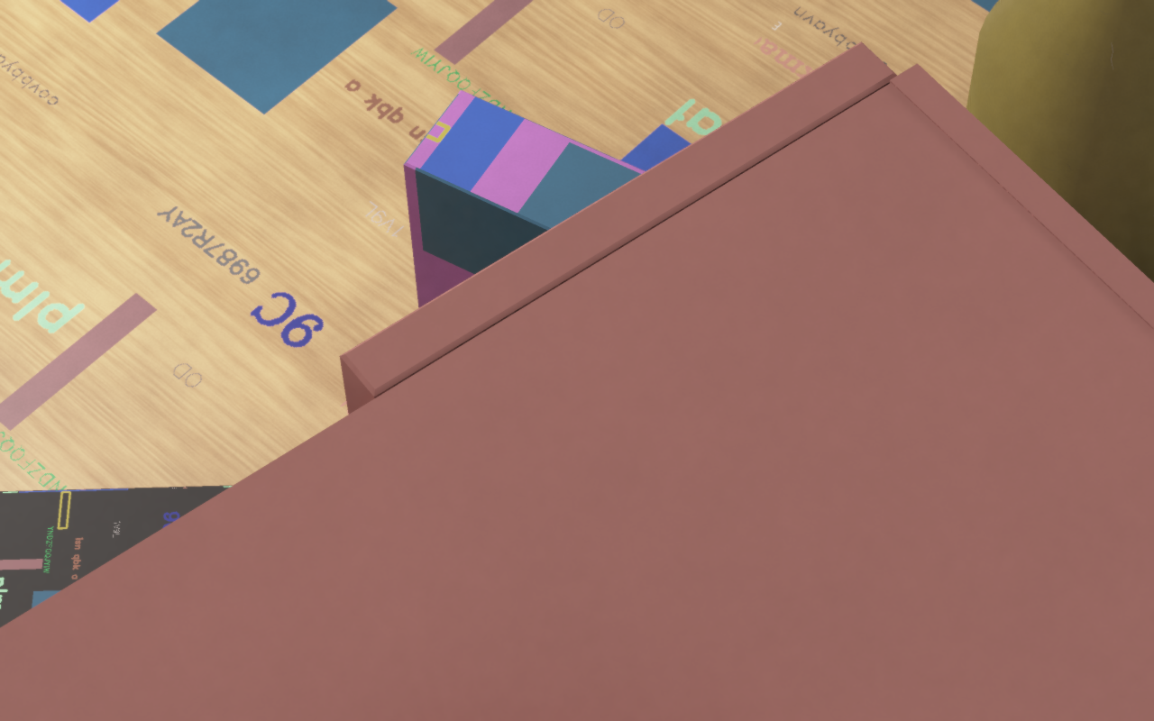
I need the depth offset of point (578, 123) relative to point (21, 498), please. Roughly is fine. Behind point (21, 498), at a greater camera distance, sits point (578, 123), by 18cm.
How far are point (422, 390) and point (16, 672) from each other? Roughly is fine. A straight line from point (422, 390) to point (16, 672) would be 11cm long.
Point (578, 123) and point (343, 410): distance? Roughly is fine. The vector from point (578, 123) to point (343, 410) has a length of 18cm.
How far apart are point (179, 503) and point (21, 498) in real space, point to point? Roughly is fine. The vector from point (179, 503) to point (21, 498) has a length of 6cm.
